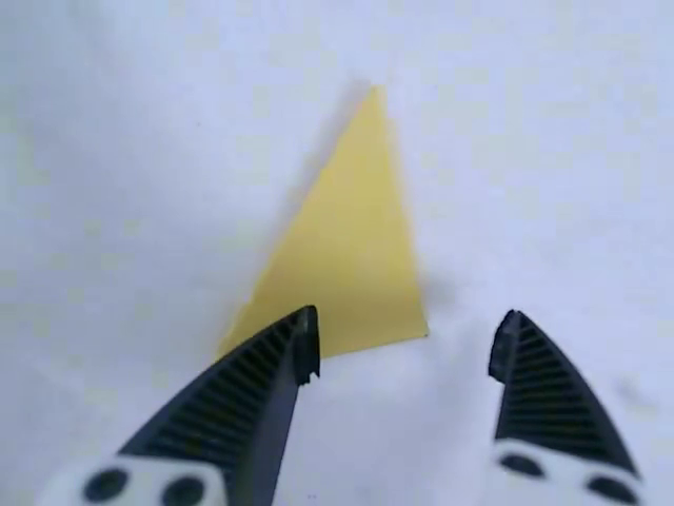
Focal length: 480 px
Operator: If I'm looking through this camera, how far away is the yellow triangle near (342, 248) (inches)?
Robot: Approximately 5.3 inches.
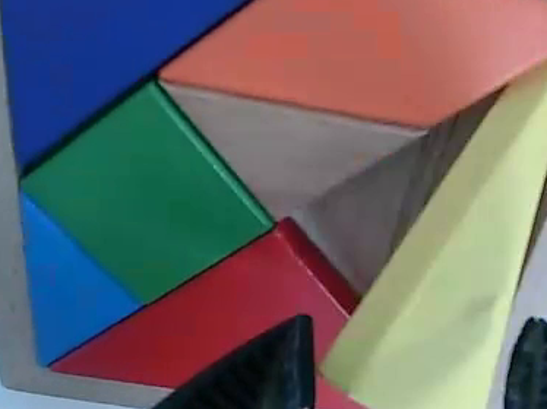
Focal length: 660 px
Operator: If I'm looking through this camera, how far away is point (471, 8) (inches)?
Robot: Approximately 4.5 inches.
